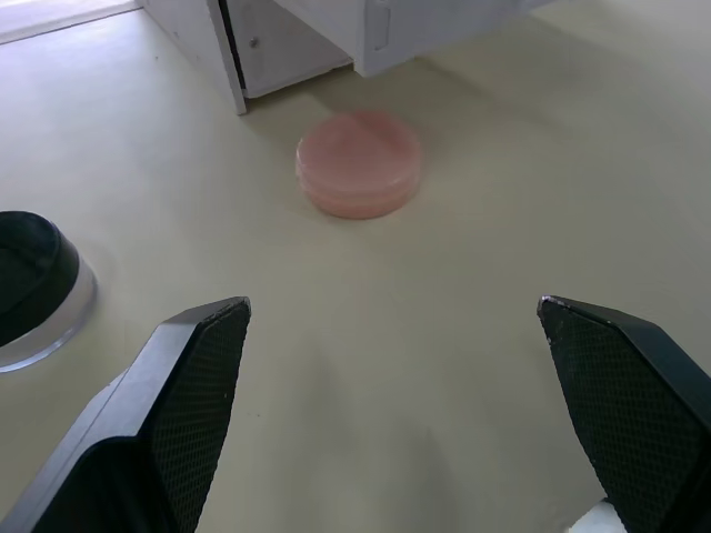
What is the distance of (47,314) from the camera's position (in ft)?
0.492

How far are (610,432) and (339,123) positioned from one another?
0.165 metres

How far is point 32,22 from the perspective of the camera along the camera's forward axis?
301mm

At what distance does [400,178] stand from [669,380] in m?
0.138

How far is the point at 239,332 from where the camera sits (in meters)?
0.095

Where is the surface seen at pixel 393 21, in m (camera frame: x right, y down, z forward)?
(0.011, -0.073, 0.130)

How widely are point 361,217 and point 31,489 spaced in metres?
0.153

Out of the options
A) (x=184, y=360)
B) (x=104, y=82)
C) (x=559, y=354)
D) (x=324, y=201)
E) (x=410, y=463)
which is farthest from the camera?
(x=104, y=82)

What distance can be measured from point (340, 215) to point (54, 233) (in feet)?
0.354

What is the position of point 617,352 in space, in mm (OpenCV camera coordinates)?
(45, 15, 74)

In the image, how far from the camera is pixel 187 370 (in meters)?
0.067

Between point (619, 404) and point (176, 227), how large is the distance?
0.175 meters

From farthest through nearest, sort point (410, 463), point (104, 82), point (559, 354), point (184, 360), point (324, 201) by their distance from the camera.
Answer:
point (104, 82) > point (324, 201) > point (410, 463) > point (559, 354) > point (184, 360)

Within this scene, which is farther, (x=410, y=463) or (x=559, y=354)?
(x=410, y=463)

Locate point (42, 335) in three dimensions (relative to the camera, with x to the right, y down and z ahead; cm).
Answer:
(-11.1, 2.6, 15.2)

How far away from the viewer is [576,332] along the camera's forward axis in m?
0.087

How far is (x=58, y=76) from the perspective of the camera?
0.873 feet

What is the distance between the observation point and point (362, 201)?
18.5cm

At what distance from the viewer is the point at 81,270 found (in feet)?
0.545

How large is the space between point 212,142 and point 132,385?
185mm

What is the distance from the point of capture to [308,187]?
7.50 inches

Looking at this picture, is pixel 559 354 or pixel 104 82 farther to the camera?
pixel 104 82

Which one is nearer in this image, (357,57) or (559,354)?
(559,354)
